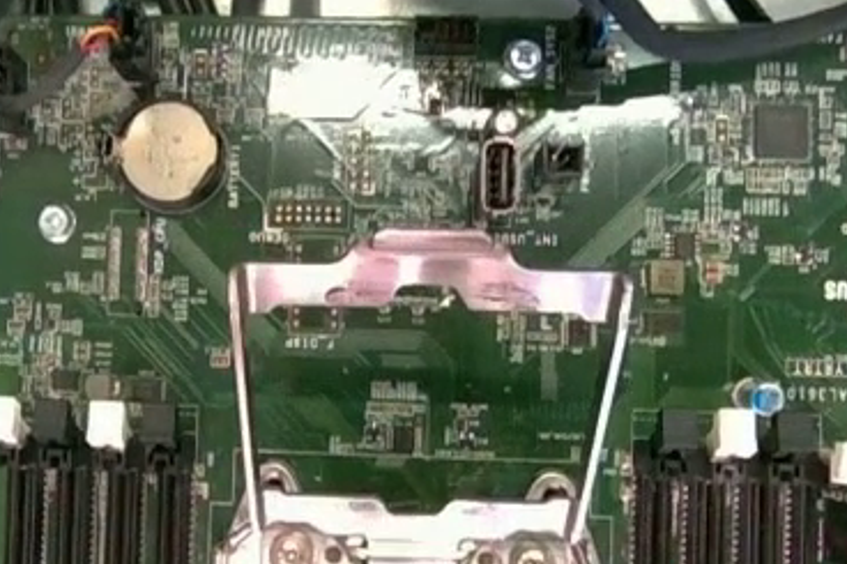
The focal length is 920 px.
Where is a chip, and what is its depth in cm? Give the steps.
Location: (781, 125)
Opposite edges: (753, 132), (811, 132)
Size in the image = 811 - 753 = 58 px
Real size ~ 1.1 cm
Distance = focal length * real size / size in the image = 920 * 1.1 / 58 = 17.4 cm
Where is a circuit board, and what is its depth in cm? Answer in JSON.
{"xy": [832, 224], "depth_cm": 18.1}
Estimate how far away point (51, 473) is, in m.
0.179
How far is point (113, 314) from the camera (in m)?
0.186
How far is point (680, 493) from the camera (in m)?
0.176
